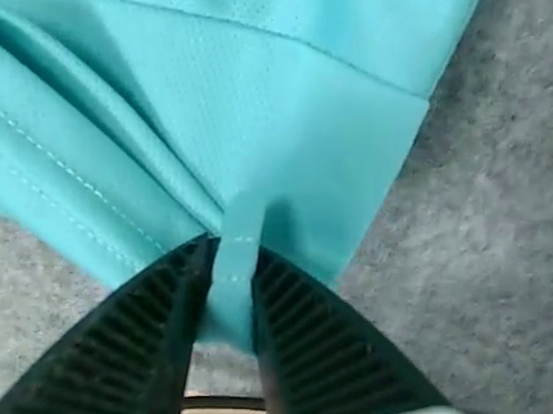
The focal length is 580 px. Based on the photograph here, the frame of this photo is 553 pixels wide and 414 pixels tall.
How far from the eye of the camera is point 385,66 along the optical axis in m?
0.13

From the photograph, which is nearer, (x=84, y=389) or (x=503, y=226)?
(x=84, y=389)

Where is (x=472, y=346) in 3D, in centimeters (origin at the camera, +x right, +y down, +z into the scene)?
(5.6, 4.0, 17.0)

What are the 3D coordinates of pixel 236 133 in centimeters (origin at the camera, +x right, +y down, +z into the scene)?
(-0.9, -1.7, 13.7)

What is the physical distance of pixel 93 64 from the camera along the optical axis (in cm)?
13.2

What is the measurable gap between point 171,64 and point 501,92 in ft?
0.25

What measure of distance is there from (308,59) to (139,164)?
0.05 m

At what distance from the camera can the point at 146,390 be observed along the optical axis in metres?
0.09

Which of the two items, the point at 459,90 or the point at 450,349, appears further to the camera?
the point at 450,349

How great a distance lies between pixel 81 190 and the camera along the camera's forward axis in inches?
5.41

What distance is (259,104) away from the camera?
0.438ft

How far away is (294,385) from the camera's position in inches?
3.63

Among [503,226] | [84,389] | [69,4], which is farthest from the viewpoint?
[503,226]

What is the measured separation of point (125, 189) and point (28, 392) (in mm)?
62

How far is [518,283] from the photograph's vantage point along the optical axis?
160 millimetres

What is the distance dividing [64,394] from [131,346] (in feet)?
0.04

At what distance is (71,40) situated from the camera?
129 mm

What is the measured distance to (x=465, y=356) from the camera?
0.17m

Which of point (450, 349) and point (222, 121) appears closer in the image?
point (222, 121)

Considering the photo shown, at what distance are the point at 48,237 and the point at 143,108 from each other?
0.04m

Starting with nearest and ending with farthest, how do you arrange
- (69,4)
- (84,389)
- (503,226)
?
(84,389), (69,4), (503,226)

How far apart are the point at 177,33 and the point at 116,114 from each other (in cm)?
2.4

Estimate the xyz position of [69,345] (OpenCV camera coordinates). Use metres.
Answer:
(-0.033, 0.022, 0.095)
